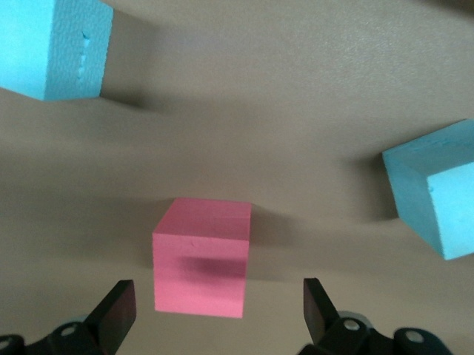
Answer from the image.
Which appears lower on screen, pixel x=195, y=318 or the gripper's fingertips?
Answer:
pixel x=195, y=318
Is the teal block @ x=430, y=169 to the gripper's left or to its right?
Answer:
right
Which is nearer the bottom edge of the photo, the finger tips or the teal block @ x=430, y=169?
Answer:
the finger tips
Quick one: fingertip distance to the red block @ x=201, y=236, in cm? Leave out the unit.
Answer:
2.8
